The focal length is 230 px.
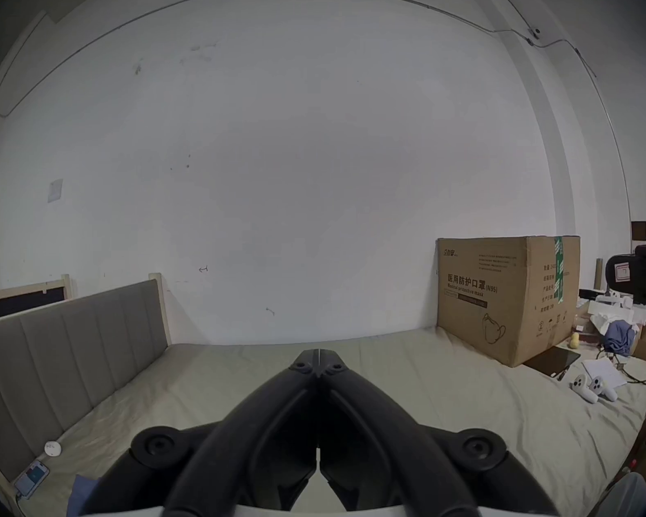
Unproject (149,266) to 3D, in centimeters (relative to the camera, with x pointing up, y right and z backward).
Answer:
(-4.9, -93.4, -103.0)

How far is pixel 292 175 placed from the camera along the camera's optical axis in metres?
1.093

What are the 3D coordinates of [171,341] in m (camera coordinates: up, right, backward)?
(-0.463, -0.831, -1.054)

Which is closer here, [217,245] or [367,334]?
[217,245]

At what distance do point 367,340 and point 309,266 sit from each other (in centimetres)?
46.8

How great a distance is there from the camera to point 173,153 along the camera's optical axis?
3.317 feet

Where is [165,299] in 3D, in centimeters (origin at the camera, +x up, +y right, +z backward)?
(-22.5, -84.2, -104.9)

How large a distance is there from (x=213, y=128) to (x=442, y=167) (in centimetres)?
130.5

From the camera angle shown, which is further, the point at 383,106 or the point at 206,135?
the point at 383,106

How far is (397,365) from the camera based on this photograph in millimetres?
814

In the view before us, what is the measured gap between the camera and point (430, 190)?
46.05 inches

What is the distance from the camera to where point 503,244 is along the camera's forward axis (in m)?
0.712

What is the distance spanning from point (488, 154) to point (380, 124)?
79.9 centimetres

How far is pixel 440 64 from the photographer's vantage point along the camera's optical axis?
112.5cm

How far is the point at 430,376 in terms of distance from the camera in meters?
0.703

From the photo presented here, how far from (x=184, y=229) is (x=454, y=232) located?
4.854ft

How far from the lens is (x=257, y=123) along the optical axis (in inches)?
41.54

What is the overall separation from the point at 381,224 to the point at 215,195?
2.809 feet

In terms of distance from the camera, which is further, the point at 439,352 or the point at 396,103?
the point at 396,103

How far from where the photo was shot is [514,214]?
1.246 meters

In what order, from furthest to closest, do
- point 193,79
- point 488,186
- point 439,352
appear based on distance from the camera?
point 488,186
point 193,79
point 439,352

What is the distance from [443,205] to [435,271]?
37.5 centimetres

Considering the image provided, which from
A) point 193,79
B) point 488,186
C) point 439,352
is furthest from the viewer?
point 488,186
